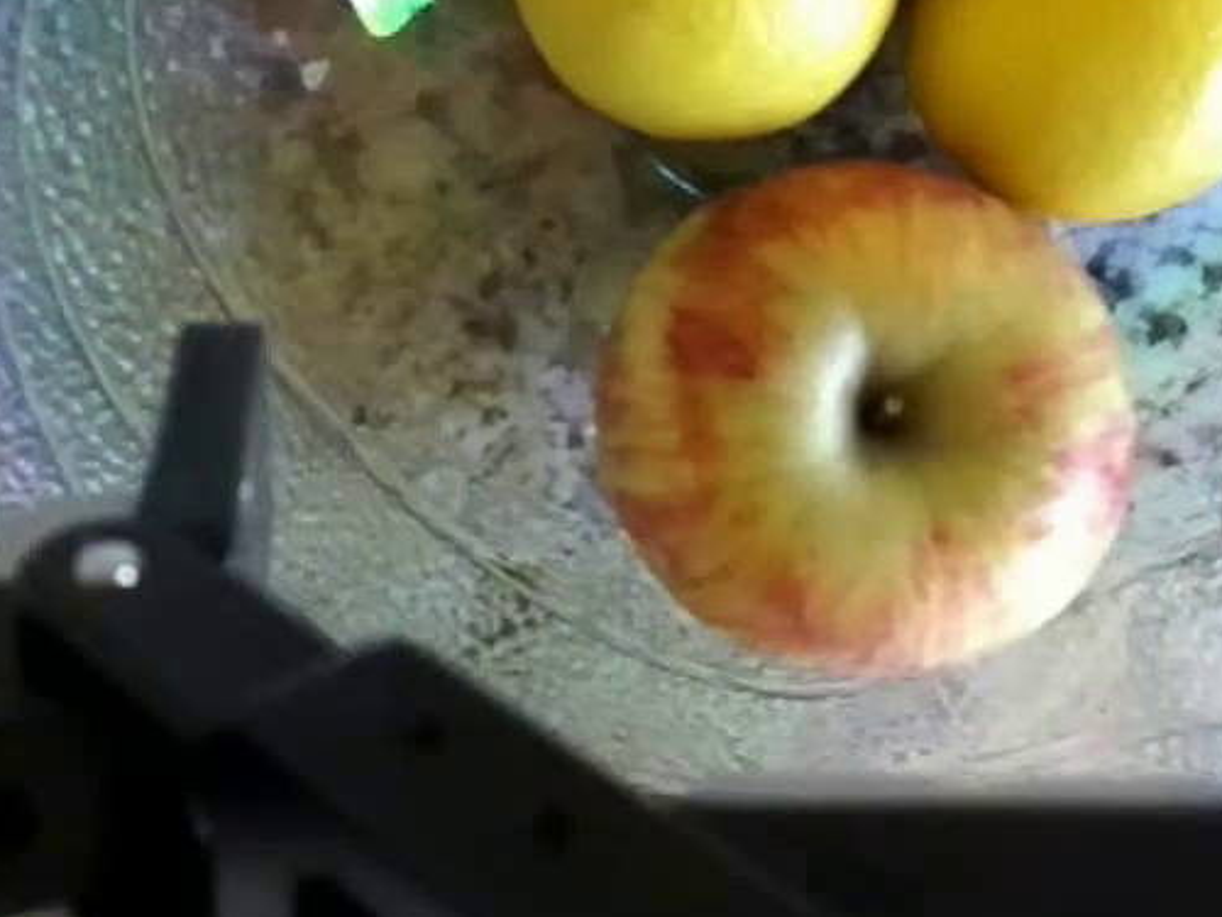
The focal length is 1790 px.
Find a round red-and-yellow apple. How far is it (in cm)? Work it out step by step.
Location: (866, 409)
Opposite edges: (597, 419), (1132, 419)
Span in the image = 1132 - 597 = 535 px
Physical span ≈ 7.9 cm
Depth = focal length * physical span / span in the image = 1790 * 7.9 / 535 = 26.4 cm
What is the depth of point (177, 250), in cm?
29.3
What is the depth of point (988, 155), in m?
0.285
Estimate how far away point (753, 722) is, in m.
0.380
